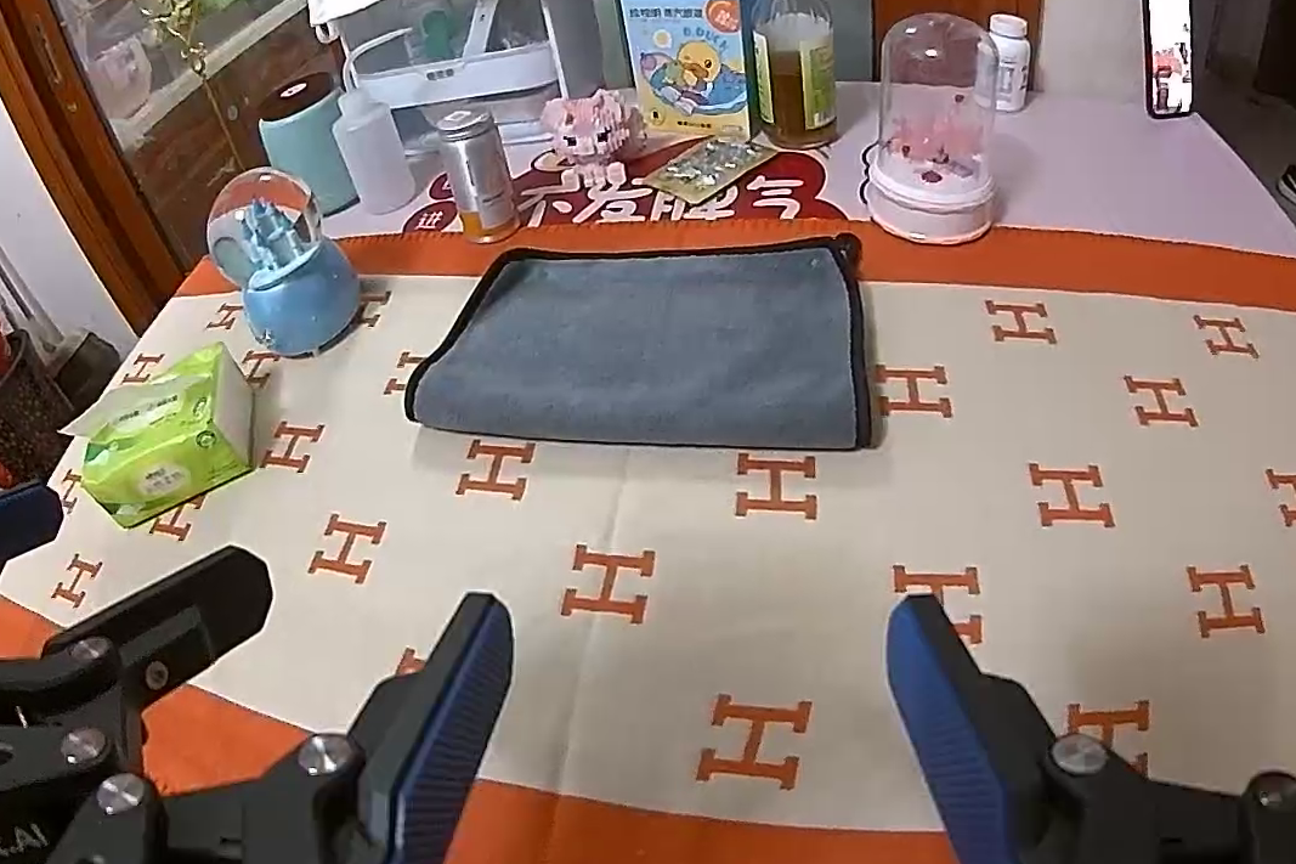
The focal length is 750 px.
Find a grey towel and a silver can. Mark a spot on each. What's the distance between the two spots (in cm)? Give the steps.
Grey towel: at (651, 346), depth ≈ 49.0 cm
Silver can: at (469, 137), depth ≈ 55.9 cm
Offset in the image plane ≈ 23.9 cm
Depth offset = 55.9 - 49.0 = 6.9 cm
Distance = sqrt(offset in the image plane^2 + depth offset^2) = sqrt(23.9^2 + 6.9^2) = 24.9 cm
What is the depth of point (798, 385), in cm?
44.4
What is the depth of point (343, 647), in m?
0.378
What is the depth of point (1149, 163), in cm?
62.3
